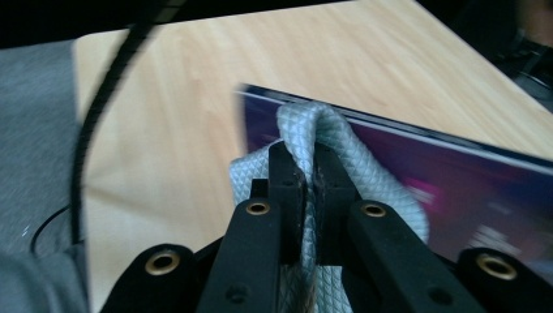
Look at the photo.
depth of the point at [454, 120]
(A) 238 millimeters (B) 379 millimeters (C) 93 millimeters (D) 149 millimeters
(B)
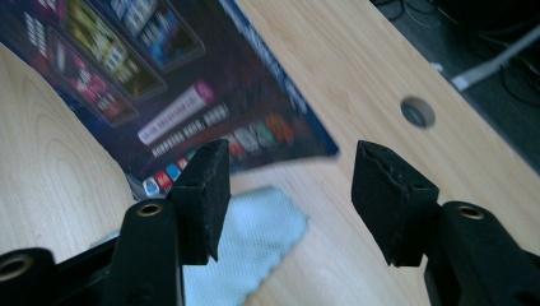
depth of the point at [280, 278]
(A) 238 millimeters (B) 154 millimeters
(A)
